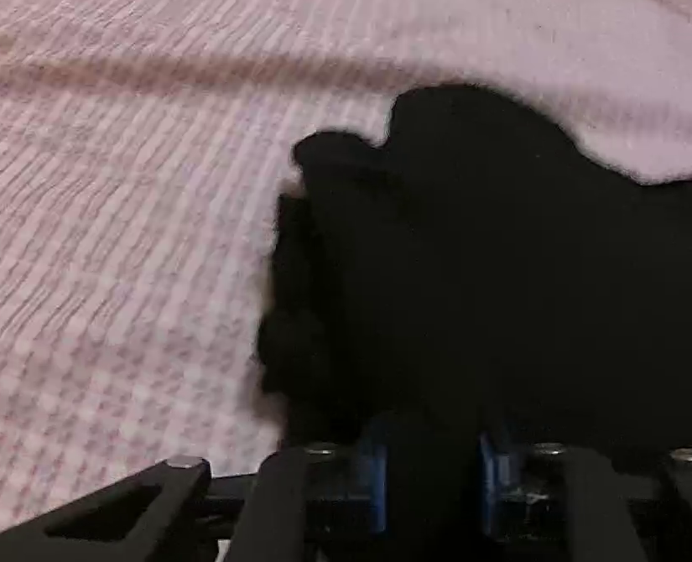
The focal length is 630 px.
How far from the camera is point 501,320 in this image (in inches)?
6.91

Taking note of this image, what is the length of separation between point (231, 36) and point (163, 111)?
6.7cm

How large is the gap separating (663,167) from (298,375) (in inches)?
11.82

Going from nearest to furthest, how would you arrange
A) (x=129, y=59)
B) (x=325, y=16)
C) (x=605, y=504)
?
(x=605, y=504) → (x=129, y=59) → (x=325, y=16)

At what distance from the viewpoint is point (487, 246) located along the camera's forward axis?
7.61 inches

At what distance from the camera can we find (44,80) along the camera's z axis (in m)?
0.264

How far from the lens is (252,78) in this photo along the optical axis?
29.9 centimetres

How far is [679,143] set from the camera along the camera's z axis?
392 mm

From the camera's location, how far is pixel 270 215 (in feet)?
0.811

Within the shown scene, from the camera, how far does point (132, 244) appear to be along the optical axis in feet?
0.720

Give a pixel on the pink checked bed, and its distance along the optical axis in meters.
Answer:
(61, 98), 0.266 meters

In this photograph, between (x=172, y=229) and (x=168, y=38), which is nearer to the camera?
(x=172, y=229)

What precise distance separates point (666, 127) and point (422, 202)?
0.960 feet

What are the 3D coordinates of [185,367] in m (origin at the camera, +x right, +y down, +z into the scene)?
(-0.050, 0.027, 0.191)

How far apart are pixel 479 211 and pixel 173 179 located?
12.6 cm

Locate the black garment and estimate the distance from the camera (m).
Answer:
(522,266), 0.190 m

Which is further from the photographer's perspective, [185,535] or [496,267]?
[496,267]

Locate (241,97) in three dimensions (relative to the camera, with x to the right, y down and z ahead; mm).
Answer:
(-52, -88, 295)

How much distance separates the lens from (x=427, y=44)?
0.371 metres
